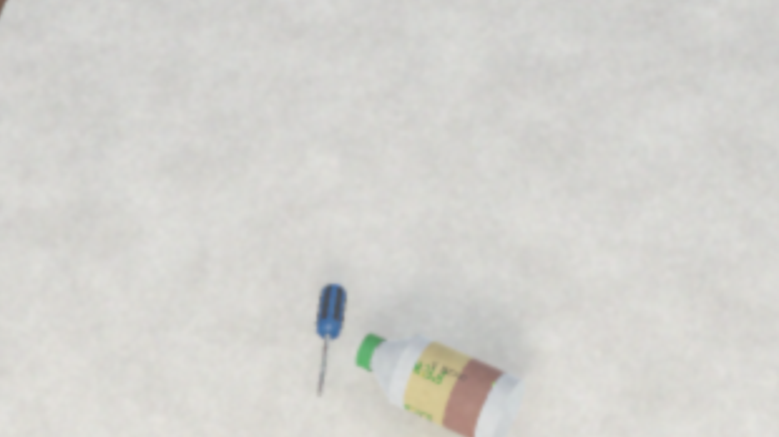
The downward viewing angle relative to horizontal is 50°.
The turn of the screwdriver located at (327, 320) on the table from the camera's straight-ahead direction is 8°.
